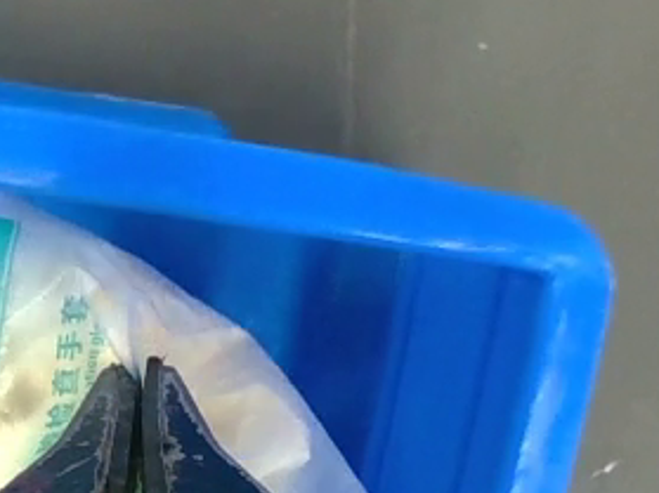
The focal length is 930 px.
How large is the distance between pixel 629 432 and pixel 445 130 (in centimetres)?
9.2

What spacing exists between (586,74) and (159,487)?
17.4 centimetres

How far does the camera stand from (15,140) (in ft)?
0.436

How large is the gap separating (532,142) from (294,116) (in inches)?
2.30

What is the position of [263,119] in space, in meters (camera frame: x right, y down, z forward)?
(-0.016, -0.031, 0.224)

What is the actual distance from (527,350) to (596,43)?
106 millimetres

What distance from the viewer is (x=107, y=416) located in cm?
11.3

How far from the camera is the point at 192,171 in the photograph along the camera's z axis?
0.140 meters

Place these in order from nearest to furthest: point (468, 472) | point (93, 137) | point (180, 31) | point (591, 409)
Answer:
1. point (93, 137)
2. point (468, 472)
3. point (180, 31)
4. point (591, 409)

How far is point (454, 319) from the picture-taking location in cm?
19.4

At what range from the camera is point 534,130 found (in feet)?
0.774

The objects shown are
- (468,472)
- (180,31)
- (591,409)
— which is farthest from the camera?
(591,409)

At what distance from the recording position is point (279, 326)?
9.01 inches

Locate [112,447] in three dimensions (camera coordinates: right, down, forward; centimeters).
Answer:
(-2.5, 2.3, 10.4)

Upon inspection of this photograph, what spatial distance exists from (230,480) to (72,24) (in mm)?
148

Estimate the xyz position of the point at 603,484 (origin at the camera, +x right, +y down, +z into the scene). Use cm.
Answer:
(7.0, 6.2, 25.3)

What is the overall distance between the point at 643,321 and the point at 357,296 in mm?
73

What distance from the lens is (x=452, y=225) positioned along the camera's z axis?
0.479ft

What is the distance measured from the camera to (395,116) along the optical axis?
0.753 feet

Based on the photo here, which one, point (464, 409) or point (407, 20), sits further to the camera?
point (407, 20)

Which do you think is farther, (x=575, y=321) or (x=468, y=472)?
(x=468, y=472)

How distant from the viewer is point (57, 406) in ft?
0.492

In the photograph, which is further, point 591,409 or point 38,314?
point 591,409
